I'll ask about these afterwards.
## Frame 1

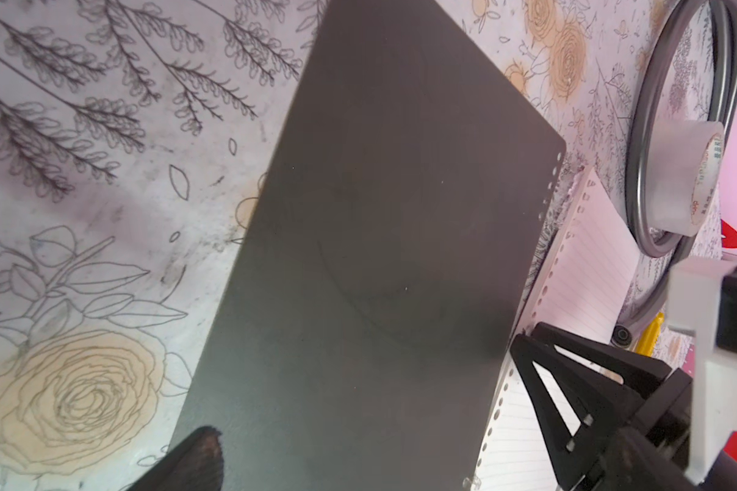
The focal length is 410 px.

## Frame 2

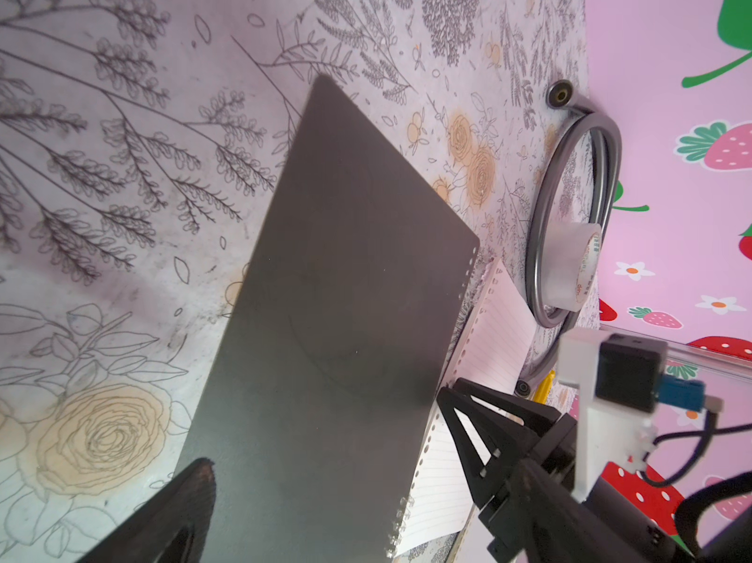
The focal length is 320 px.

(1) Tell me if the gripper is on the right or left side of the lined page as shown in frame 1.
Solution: Left.
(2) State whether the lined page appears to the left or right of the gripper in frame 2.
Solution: Right.
